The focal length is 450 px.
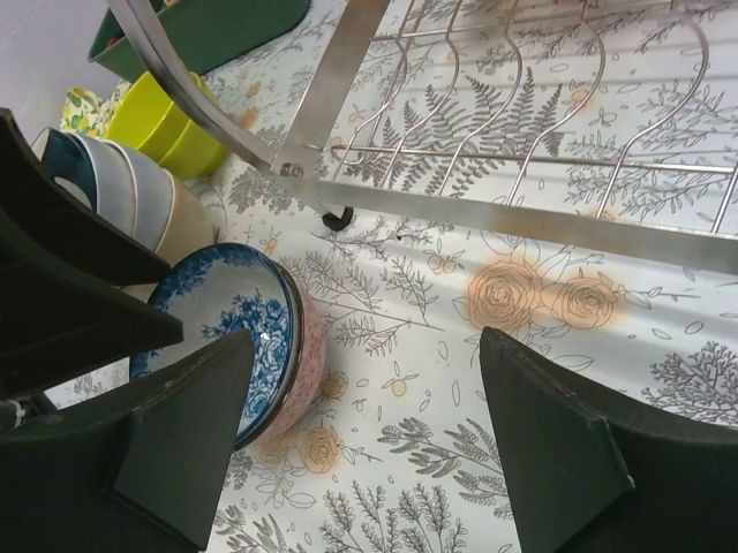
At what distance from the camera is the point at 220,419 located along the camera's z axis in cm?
11.8

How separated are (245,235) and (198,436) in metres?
0.303

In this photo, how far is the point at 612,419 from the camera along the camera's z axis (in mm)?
76

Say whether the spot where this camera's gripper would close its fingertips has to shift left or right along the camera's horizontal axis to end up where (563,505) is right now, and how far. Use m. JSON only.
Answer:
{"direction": "right", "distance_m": 0.039}

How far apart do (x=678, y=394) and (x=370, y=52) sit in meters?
0.332

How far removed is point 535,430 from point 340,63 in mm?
260

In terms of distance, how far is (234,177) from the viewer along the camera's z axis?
16.87 inches

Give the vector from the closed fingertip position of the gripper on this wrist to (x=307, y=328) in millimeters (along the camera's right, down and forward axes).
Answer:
(-31, 6, 89)

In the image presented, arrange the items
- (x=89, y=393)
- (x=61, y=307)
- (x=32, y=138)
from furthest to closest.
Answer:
(x=32, y=138)
(x=89, y=393)
(x=61, y=307)

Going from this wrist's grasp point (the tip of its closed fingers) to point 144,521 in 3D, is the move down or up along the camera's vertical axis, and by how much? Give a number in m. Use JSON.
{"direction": "down", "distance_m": 0.023}

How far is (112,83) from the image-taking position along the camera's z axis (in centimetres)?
75.5

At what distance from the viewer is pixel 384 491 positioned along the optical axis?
24.1cm

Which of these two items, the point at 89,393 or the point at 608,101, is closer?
the point at 608,101

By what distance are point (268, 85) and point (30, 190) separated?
276mm

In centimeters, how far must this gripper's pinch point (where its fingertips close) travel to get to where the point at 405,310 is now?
12.5

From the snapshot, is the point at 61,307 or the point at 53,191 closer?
the point at 61,307

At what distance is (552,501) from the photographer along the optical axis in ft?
0.302

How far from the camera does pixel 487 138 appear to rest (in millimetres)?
281

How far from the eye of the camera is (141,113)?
0.448 m

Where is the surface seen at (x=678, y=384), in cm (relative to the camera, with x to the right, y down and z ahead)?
(12.8, 4.3, 18.5)

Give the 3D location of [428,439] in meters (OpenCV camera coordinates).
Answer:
(0.031, 0.083, 0.237)

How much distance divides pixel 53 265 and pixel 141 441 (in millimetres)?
147

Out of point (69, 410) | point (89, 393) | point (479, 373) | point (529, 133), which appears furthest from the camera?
point (89, 393)

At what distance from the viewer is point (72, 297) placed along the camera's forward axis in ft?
0.642

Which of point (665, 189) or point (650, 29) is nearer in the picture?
point (665, 189)

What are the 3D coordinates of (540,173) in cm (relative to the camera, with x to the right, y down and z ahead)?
(9.6, -6.1, 25.3)

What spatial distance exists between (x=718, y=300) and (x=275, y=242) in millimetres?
285
